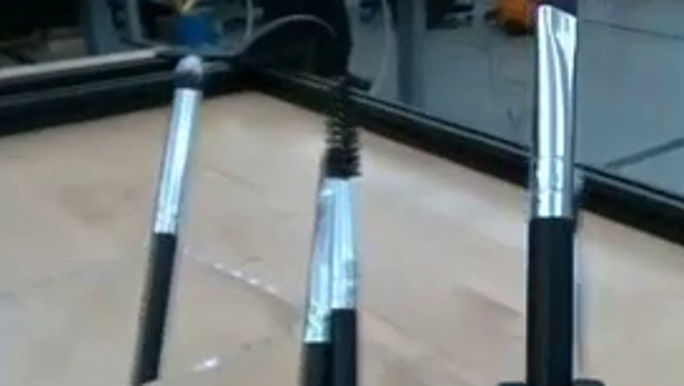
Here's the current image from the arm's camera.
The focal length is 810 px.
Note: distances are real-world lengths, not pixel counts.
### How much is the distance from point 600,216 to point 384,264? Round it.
0.13 metres

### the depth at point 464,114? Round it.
3.45 metres

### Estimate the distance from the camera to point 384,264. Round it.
0.38 metres

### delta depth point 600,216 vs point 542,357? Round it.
0.33 metres

